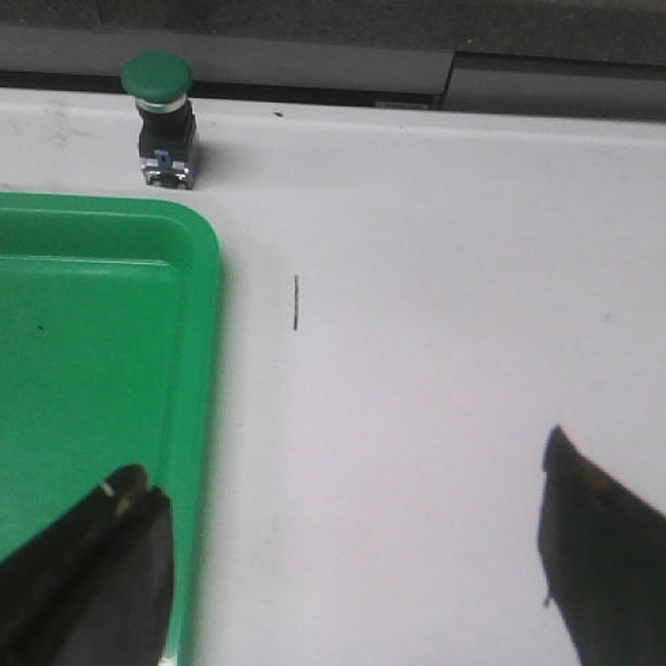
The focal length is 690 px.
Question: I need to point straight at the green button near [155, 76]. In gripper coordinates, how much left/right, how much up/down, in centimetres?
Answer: The gripper should go 10.5 cm to the left and 6.2 cm up.

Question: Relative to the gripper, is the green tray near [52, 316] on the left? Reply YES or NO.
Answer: YES

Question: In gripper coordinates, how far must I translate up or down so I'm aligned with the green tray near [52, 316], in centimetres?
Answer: The up/down offset of the green tray near [52, 316] from the tool axis, in the tool frame, is 5.9 cm down.

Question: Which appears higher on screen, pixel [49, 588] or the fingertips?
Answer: The fingertips are higher in the photo.

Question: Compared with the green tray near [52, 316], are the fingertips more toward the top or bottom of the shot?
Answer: The fingertips are closer to the bottom edge than the green tray near [52, 316].

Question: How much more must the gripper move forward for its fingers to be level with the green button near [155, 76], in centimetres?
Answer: Estimated 30.4 cm.

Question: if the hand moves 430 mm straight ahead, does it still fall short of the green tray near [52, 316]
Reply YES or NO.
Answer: NO

